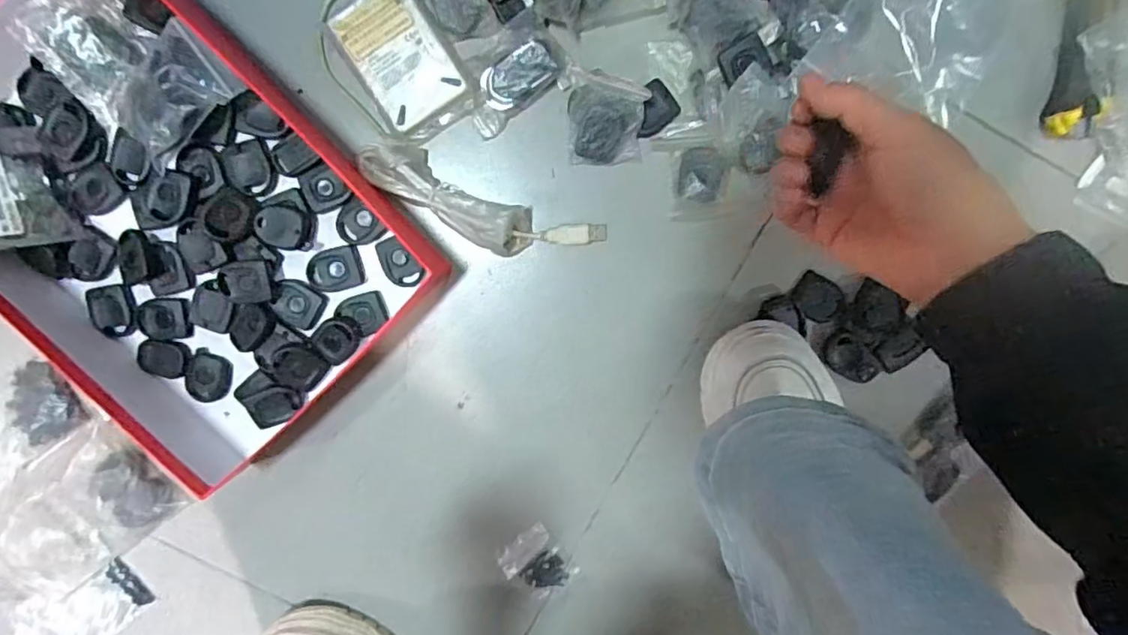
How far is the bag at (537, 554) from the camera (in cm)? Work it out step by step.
Edges: (519, 534), (562, 587)
Real size ≈ 5.6 cm
Size in the image = √((562 - 519)² + (587 - 534)²) = 68 px
Focal length ≈ 580 px
Depth = focal length × real size / size in the image = 580 × 5.6 / 68 = 47.8 cm
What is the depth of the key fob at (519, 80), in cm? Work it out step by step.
Edges: (485, 102), (553, 55)
Real size ≈ 6.0 cm
Size in the image = √((553 - 485)² + (102 - 55)²) = 83 px
Depth = focal length × real size / size in the image = 580 × 6.0 / 83 = 41.9 cm
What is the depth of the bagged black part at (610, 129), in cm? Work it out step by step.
Edges: (601, 85), (601, 165)
Real size ≈ 5.8 cm
Size in the image = 165 - 85 = 80 px
Depth = focal length × real size / size in the image = 580 × 5.8 / 80 = 42.0 cm
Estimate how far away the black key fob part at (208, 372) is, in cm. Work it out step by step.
Edges: (205, 348), (205, 403)
Real size ≈ 4.2 cm
Size in the image = 403 - 348 = 55 px
Depth = focal length × real size / size in the image = 580 × 4.2 / 55 = 44.3 cm
